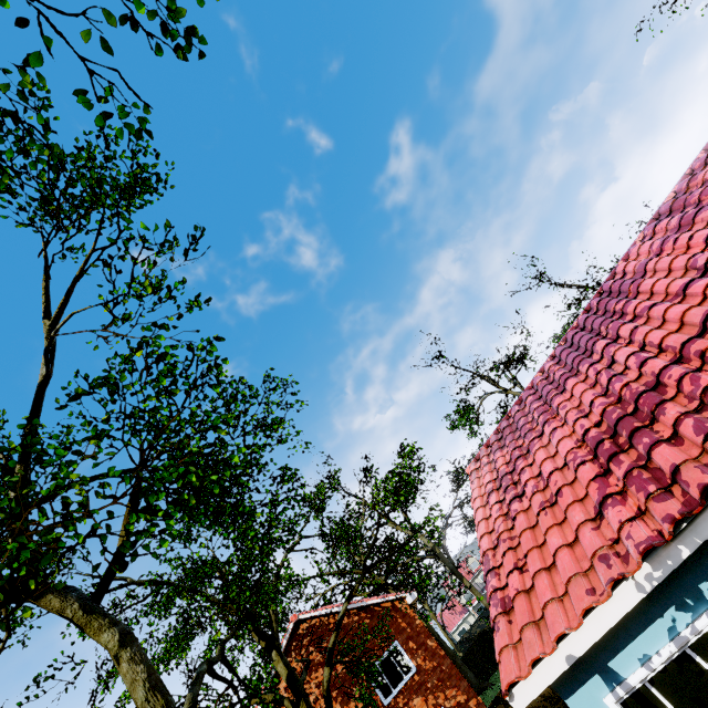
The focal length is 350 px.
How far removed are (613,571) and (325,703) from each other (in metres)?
11.2

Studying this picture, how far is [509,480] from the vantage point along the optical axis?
816 cm

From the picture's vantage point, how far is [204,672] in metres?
7.49

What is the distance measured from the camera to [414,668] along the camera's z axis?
16.8m

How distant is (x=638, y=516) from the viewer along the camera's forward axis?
15.3 ft

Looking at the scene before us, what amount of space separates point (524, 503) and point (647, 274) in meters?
5.58

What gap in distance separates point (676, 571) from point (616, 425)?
210 cm

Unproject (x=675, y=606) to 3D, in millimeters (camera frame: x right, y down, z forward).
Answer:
(4128, 3247, 4547)

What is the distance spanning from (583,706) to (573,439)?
3953mm

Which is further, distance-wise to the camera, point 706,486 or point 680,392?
point 680,392

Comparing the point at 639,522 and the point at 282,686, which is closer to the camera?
the point at 639,522

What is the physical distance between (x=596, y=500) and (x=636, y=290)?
15.9 ft

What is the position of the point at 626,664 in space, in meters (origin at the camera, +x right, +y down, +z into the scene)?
(3.69, 4.20, 4.79)

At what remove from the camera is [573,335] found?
9.25 metres

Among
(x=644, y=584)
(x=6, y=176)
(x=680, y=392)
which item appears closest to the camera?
(x=644, y=584)

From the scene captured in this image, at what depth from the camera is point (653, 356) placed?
19.8 ft

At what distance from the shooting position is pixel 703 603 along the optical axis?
4395 mm

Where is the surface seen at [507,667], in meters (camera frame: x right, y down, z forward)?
(2.25, 4.61, 5.21)

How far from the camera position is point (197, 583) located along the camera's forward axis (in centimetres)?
1064

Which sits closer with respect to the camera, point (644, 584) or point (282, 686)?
point (644, 584)

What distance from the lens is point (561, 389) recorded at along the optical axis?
8383 millimetres

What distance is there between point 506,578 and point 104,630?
22.6 feet

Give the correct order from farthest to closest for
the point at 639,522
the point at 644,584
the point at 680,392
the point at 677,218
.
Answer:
the point at 677,218, the point at 680,392, the point at 639,522, the point at 644,584
